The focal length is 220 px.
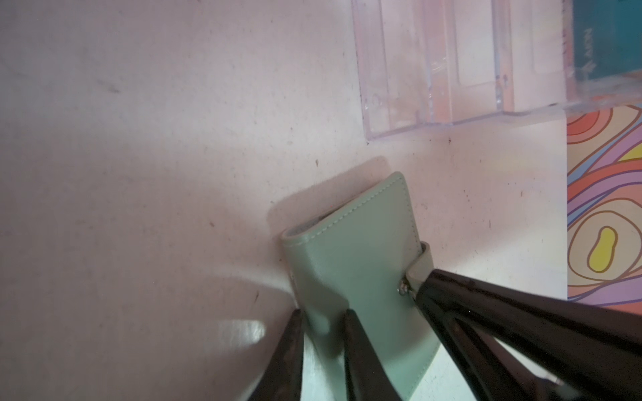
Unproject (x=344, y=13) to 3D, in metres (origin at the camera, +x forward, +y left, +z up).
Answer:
(0.111, -0.011, 0.085)

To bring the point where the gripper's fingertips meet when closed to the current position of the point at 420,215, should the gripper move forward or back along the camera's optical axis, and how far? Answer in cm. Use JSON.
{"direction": "forward", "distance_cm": 5.6}

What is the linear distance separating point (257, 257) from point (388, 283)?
6.5 centimetres

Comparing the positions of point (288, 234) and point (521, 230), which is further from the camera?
point (521, 230)

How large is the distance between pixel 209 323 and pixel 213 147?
57 millimetres

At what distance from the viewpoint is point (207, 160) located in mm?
76

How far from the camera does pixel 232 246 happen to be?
82 mm

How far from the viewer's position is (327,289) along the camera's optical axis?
0.298 ft

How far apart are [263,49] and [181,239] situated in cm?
7.2

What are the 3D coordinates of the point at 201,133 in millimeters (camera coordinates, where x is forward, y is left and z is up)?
(75, 41, 20)

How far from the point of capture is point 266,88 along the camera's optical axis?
87 millimetres

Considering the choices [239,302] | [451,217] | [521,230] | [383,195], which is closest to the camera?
[239,302]

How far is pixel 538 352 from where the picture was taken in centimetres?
7.2

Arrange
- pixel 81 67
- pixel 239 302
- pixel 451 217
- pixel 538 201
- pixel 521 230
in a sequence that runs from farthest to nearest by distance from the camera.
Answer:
pixel 538 201 → pixel 521 230 → pixel 451 217 → pixel 239 302 → pixel 81 67

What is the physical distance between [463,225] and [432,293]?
0.380ft

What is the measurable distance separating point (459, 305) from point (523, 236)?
284 millimetres

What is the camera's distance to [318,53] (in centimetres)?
10.1

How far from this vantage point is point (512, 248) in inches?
10.34

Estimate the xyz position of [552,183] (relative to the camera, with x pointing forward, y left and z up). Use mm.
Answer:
(393, -404, 22)

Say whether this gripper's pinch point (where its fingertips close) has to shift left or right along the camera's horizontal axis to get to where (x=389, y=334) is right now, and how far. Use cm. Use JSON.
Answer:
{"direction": "right", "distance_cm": 3.4}

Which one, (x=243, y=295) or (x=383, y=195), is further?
(x=383, y=195)

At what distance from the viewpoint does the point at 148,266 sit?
0.068 metres

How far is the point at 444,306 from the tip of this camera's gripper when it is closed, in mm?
54

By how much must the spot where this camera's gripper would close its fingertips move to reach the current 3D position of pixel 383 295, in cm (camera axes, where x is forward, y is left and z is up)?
(1.5, -3.0, 0.6)

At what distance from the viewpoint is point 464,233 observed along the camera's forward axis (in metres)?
0.190

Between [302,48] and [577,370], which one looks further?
[302,48]

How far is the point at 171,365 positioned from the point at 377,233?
0.089 meters
